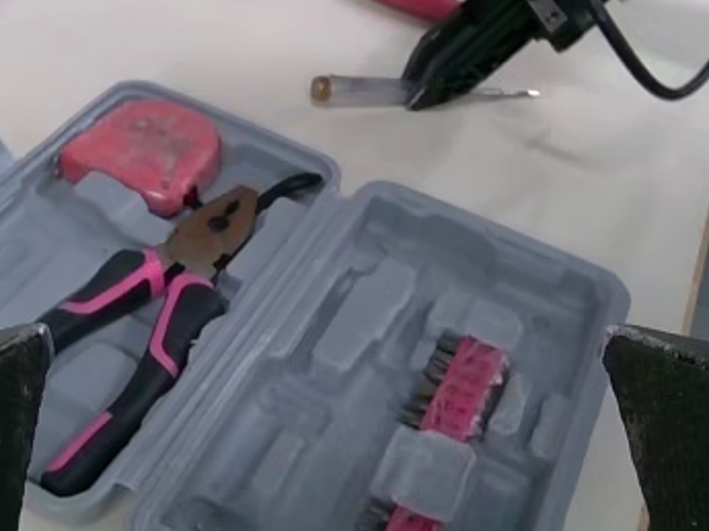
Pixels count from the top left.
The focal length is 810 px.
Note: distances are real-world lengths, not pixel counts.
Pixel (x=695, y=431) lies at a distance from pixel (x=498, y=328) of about 23.3 centimeters.
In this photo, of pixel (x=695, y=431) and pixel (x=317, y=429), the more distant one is pixel (x=317, y=429).
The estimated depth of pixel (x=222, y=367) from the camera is 28.3 centimeters.
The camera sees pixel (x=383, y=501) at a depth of 26.3 centimeters.
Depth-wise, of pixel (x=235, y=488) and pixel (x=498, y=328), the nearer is pixel (x=235, y=488).
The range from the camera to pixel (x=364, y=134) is 41.3 centimeters.
